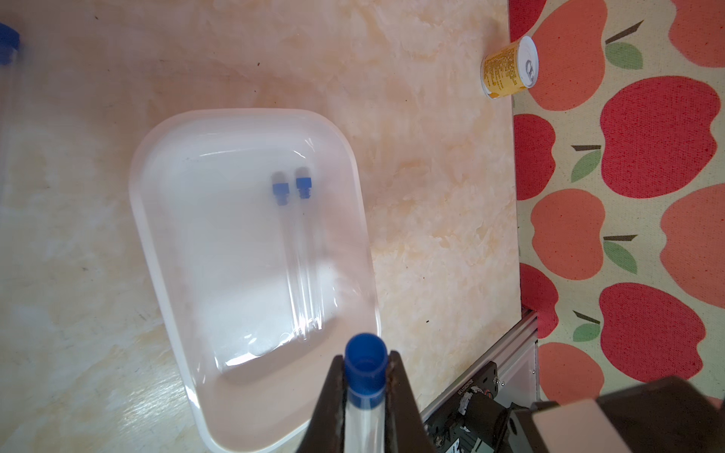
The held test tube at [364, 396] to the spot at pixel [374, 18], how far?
378 mm
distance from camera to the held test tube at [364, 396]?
Roughly 81 mm.
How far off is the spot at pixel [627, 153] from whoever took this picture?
Roughly 460 mm.
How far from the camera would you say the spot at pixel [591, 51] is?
I'd estimate 474 mm.
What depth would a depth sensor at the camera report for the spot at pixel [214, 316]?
Somewhere near 231 mm.
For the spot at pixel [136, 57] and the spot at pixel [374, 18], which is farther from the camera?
The spot at pixel [374, 18].
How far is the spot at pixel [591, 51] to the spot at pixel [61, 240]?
Looks like 776 mm.
